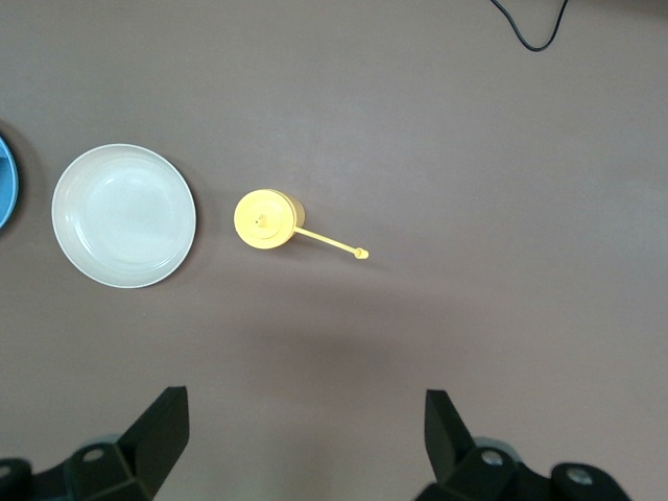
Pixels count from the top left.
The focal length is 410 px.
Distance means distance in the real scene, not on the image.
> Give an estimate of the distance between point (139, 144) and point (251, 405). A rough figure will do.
Estimated: 16 in.
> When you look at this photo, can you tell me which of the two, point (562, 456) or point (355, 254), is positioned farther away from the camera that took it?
That's point (562, 456).
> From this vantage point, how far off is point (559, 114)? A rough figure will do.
The depth is 22 in.
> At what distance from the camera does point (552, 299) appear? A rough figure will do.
23 in or so.
